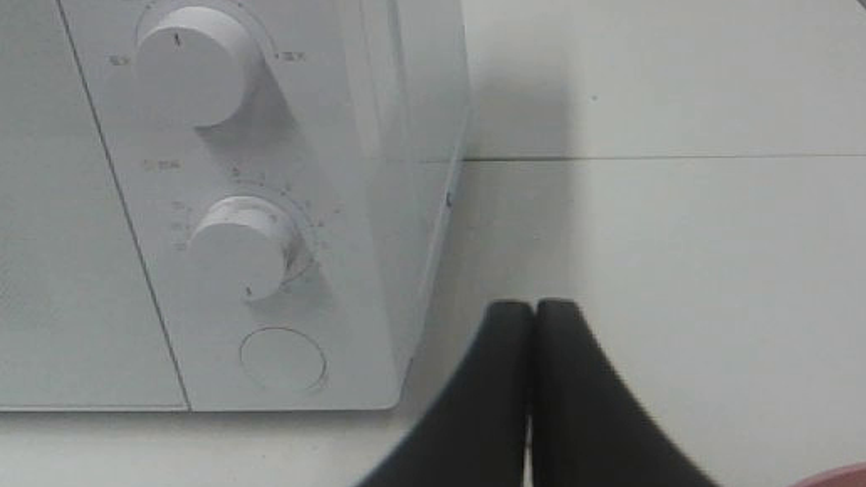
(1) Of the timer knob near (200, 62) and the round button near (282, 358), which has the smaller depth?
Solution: timer knob
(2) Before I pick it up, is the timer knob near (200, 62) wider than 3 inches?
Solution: no
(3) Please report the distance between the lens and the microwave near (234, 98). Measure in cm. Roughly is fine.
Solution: 28
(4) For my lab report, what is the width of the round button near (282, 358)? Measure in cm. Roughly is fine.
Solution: 4
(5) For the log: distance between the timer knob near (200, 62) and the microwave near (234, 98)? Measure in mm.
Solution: 15
